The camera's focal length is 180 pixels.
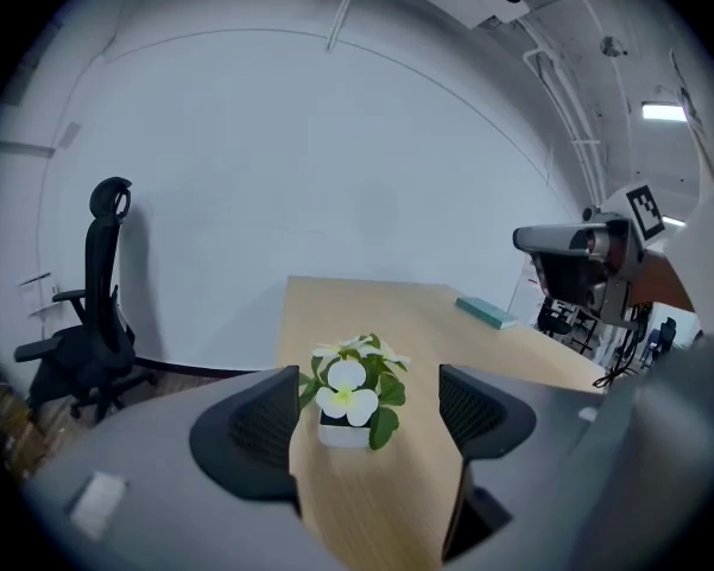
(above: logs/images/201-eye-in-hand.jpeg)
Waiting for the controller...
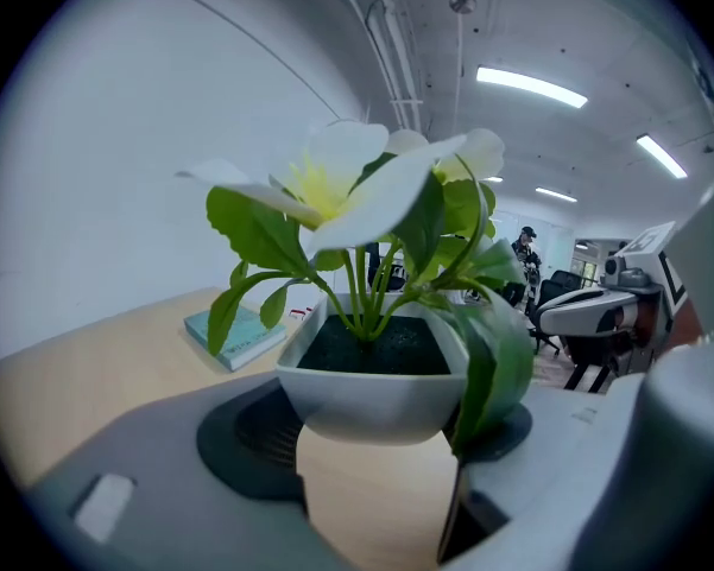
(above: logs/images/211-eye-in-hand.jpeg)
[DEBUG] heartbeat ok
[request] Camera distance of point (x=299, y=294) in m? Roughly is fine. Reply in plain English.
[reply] The range from the camera to point (x=299, y=294) is 1.36 m.
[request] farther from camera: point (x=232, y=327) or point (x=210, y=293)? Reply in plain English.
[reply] For point (x=232, y=327) versus point (x=210, y=293), the deeper object is point (x=210, y=293).
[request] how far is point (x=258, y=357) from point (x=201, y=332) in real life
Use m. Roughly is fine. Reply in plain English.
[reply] distance from point (x=201, y=332) to point (x=258, y=357) is roughly 0.15 m
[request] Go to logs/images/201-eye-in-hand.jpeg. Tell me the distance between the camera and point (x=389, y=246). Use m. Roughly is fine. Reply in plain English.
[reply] Looking through the camera, point (x=389, y=246) is about 0.94 m away.
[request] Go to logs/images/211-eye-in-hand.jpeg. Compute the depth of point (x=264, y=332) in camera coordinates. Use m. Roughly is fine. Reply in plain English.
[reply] Measured from the camera, point (x=264, y=332) is 0.38 m away.
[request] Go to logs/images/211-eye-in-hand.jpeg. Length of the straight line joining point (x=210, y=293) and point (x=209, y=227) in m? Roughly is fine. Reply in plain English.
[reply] Point (x=210, y=293) and point (x=209, y=227) are 0.29 m apart.
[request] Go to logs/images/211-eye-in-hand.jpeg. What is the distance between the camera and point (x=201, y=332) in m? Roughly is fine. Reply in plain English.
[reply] The image puts point (x=201, y=332) at a depth of 0.33 m.
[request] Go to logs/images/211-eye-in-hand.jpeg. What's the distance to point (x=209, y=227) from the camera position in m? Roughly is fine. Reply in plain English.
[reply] Looking through the camera, point (x=209, y=227) is about 0.64 m away.
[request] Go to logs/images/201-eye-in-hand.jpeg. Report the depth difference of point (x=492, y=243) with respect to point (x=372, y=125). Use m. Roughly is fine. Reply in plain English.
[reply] Behind point (x=372, y=125), at a greater camera distance, sits point (x=492, y=243), by 0.49 m.
